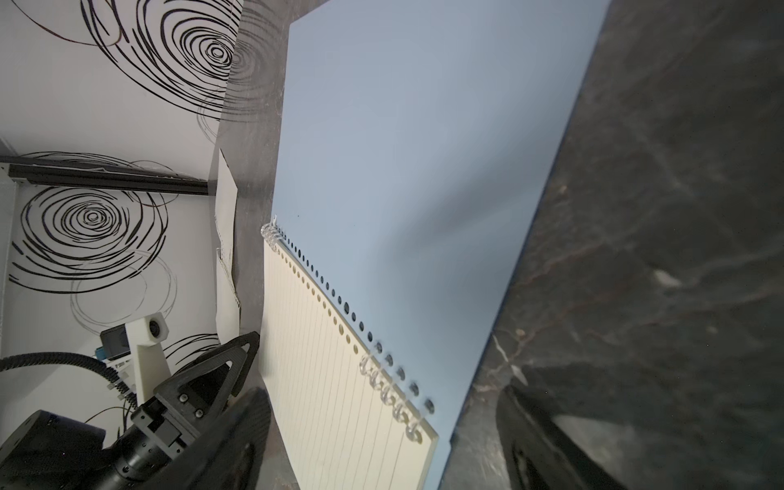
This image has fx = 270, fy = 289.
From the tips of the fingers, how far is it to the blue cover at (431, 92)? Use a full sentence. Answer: The blue cover lies roughly 0.117 m from the fingertips.
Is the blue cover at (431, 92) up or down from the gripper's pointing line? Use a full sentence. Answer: To aim directly at the blue cover at (431, 92), the end effector must shift, in its own frame, up.
